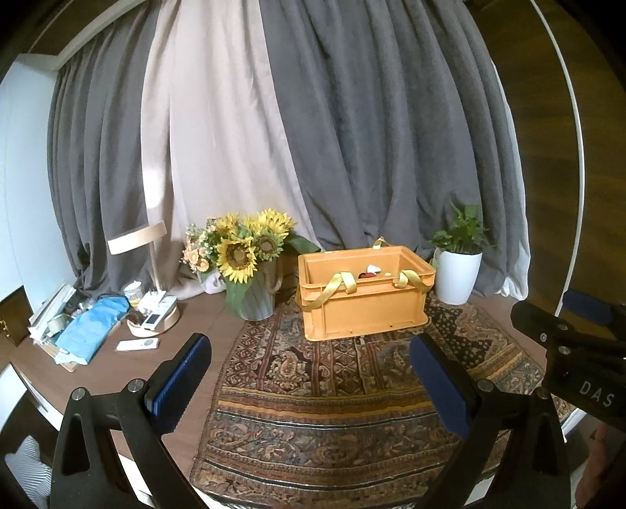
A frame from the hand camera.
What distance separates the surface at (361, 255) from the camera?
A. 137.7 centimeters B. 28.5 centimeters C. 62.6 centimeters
C.
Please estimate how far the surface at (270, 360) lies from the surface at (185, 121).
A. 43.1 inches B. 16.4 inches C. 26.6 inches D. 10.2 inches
C.
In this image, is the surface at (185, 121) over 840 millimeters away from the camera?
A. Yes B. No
B.
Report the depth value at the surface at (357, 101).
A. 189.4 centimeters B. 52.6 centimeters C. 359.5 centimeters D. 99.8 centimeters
B.
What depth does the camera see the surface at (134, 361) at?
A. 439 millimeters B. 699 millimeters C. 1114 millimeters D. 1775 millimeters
A.
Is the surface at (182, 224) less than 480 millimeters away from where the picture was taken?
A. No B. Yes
A.
